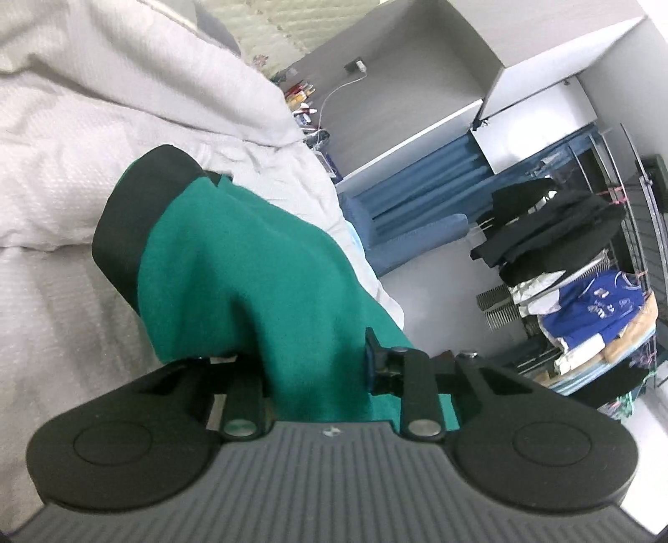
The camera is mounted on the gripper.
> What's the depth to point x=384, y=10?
approximately 100.9 cm
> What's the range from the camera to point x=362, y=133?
approximately 150.8 cm
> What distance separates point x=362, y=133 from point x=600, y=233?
approximately 131.6 cm
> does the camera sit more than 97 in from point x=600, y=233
no
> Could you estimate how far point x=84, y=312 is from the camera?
approximately 19.5 cm
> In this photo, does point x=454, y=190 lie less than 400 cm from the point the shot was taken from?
yes
